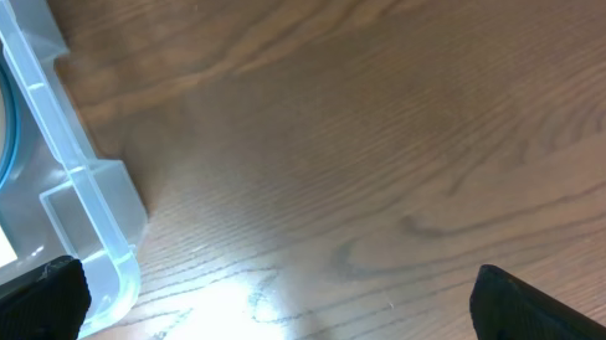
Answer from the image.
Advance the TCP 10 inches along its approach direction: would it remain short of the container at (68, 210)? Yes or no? no
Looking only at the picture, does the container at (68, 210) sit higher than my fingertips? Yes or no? yes
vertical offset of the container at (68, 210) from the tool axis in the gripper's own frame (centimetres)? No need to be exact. down 12 centimetres
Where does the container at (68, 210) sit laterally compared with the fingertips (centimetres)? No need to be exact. left 18 centimetres
